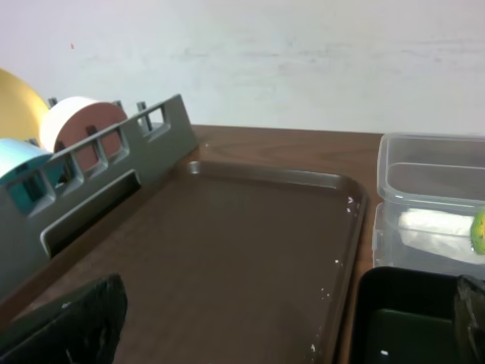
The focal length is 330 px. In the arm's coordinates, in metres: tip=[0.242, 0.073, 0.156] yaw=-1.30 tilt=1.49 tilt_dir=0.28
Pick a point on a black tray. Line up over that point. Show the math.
Black tray: pixel (403, 332)
Where the gripper would land: below the picture
Offset right in the picture ≈ 0.078 m
Offset up in the picture ≈ 0.106 m
Picture right, in the arm's axes = (cos(yaw), sin(yaw)) = (cos(-1.30), sin(-1.30)) = (0.267, -0.964)
Picture up, in the arm's axes = (-sin(yaw), cos(yaw)) = (0.964, 0.267)
Move = offset right × picture right + offset up × picture up = 0.078 × (0.267, -0.964) + 0.106 × (0.964, 0.267) = (0.123, -0.047) m
Goal = tip + move = (0.242, 0.073) + (0.123, -0.047) = (0.365, 0.026) m
Distance to move = √(0.123² + (-0.047)²) = 0.132 m
Lined up already (within 0.02 m)? 0.132 ≥ 0.02, so no
